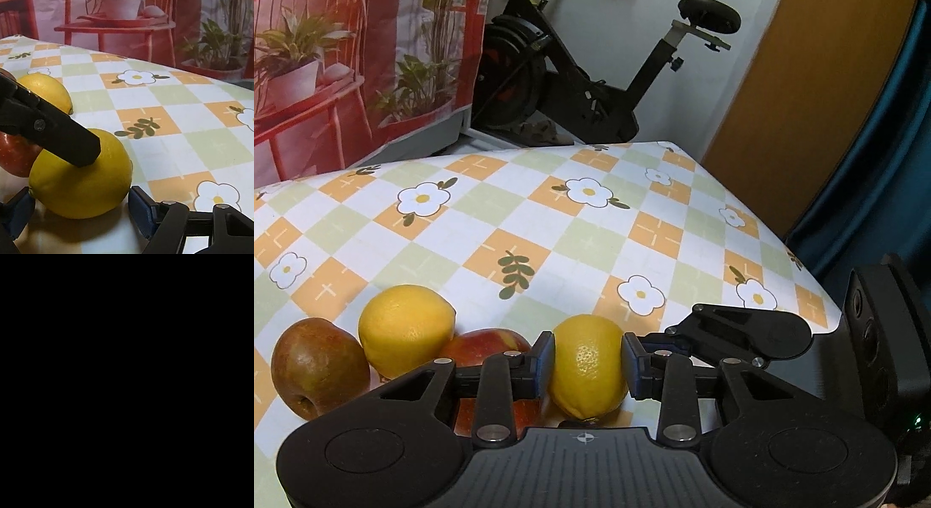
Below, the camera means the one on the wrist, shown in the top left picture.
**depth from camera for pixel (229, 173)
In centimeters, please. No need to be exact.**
19cm

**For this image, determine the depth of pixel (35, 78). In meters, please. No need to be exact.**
0.22m

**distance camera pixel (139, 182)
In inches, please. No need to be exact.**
7in

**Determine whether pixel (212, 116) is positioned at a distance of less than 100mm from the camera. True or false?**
false

